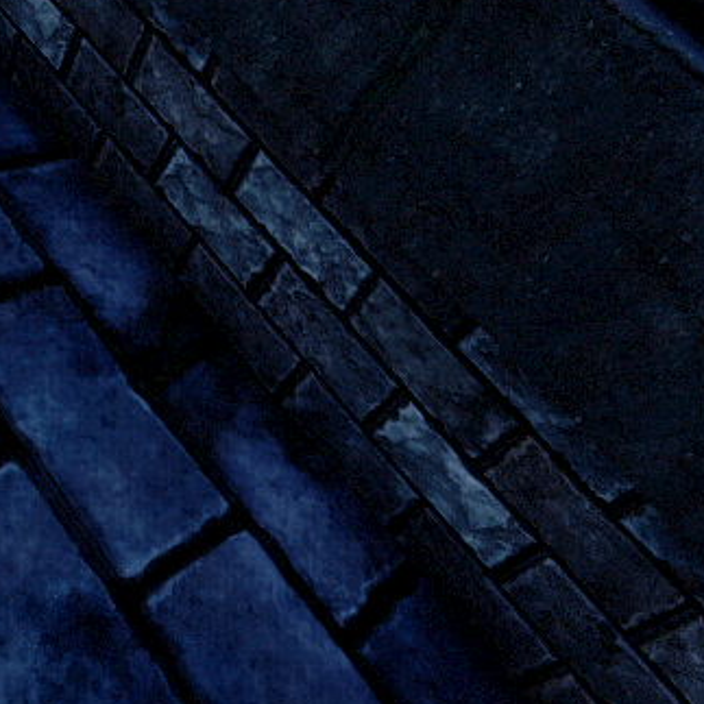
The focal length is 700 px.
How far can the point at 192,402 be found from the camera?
4.89ft

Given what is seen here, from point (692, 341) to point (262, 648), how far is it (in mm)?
860

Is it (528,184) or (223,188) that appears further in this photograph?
(223,188)

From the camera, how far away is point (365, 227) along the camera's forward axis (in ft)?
4.33

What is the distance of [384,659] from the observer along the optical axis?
139cm

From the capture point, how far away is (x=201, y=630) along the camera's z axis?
1226mm

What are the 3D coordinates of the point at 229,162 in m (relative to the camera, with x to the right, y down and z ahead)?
(-0.26, -0.41, 1.44)

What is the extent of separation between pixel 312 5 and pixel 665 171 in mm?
662

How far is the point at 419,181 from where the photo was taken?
1.21m

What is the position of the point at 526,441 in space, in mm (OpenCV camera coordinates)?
(307, 148, 1309)

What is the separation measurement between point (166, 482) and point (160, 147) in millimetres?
743

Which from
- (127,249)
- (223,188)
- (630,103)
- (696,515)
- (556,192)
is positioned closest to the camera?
(630,103)

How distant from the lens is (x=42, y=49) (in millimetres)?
1623

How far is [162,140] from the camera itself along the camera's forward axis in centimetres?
152

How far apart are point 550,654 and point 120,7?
5.26ft

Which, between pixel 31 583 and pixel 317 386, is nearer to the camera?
pixel 31 583

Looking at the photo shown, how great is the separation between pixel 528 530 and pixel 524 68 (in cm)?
83

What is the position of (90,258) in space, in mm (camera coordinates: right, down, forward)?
(-601, -219, 1544)

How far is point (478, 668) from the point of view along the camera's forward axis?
1503 mm

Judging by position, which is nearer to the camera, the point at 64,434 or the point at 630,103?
the point at 630,103

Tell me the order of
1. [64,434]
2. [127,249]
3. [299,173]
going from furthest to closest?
[127,249] → [299,173] → [64,434]

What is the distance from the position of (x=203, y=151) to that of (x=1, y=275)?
0.49 metres

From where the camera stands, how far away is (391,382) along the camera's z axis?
1.42 metres
